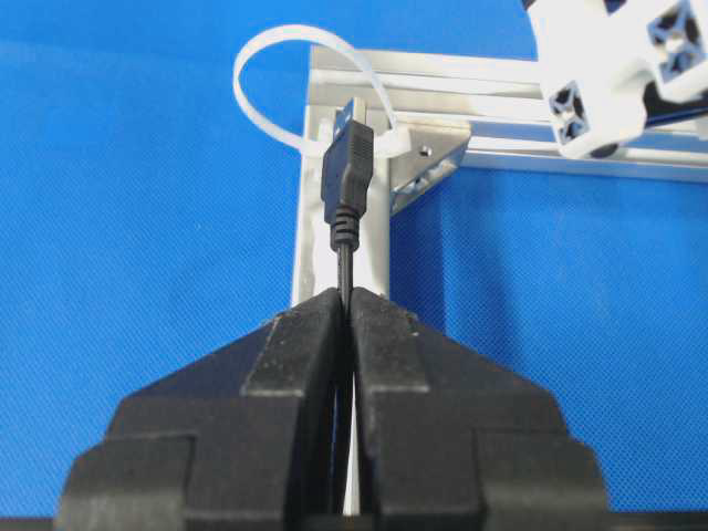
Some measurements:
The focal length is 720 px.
**In this picture, how far from the camera is point x=499, y=73 (cm)?**
25.9 cm

**What distance is point x=28, y=179 from the camera at (cm)?**
26.2 cm

**farther from camera: point x=522, y=499 or point x=420, y=239?**
point x=420, y=239

